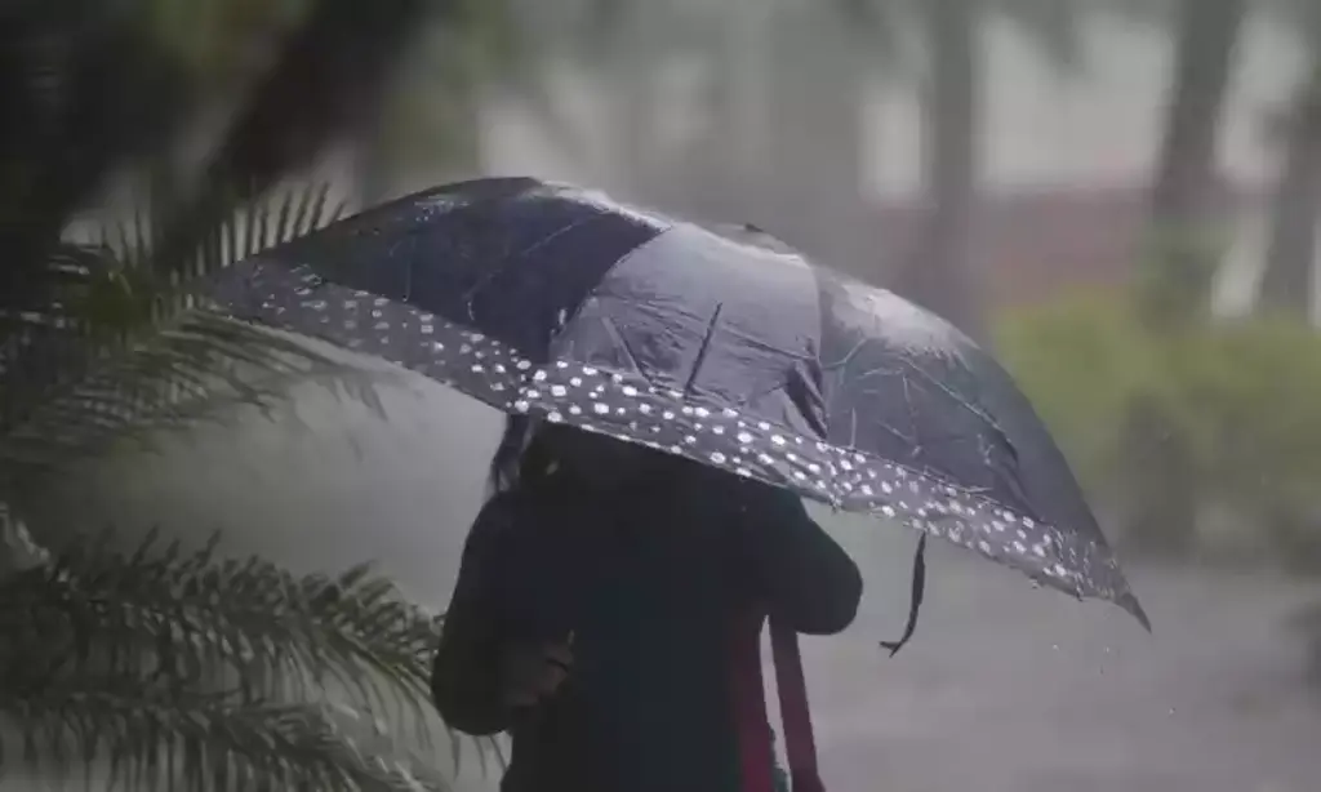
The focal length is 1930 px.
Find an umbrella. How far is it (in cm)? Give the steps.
Location: (698, 356)
Edges: (228, 271), (1141, 608)
Size in the image = √((1141 - 228)² + (608 - 271)²) = 973 px
True size ≈ 95.0 cm
Depth = focal length × true size / size in the image = 1930 × 95.0 / 973 = 188.4 cm
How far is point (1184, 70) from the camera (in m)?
2.354
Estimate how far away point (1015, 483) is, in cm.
188.7
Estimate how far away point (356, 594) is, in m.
2.367
